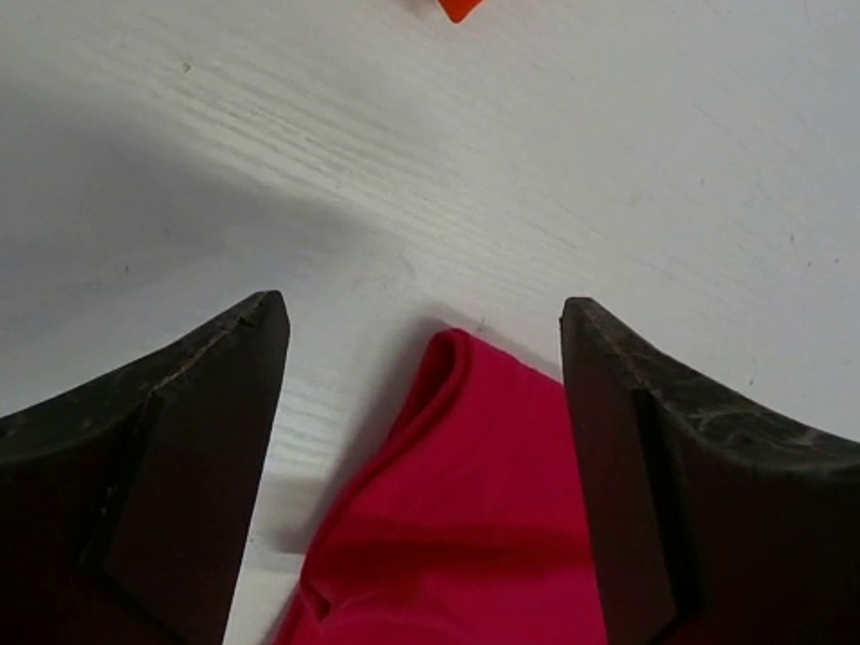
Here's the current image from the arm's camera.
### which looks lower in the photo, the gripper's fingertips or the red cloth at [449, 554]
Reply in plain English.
In the photo, the red cloth at [449, 554] appears lower than the gripper's fingertips.

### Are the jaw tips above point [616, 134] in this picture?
No.

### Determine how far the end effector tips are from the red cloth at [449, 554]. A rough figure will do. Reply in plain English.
10 cm away.

